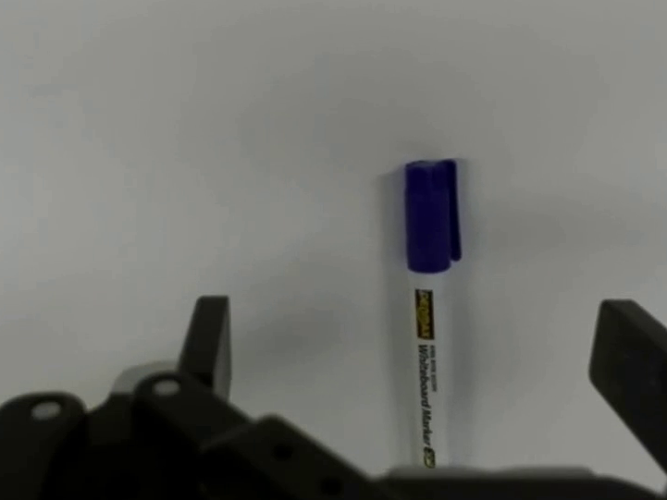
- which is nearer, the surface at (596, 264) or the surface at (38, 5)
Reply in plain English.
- Pretty sure it's the surface at (38, 5).
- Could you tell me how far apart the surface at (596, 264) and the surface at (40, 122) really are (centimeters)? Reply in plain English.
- Just about 20.7 cm.
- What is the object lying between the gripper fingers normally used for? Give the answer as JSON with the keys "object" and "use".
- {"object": "whiteboard marker", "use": "writing or drawing on a whiteboard"}
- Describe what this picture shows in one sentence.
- A white whiteboard marker with a blue-purple cap lies on a plain pale surface, with the dark fingers of a gripper on either side.
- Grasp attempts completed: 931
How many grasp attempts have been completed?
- 931 grasp attempts
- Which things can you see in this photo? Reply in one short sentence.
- A capped marker, a pale flat surface and dark gripper parts are in view.
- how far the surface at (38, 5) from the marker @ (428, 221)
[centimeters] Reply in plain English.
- I'd say 14.8 cm.
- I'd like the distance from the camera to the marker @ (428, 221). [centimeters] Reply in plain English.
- It's roughly 23.5 cm from the lens.
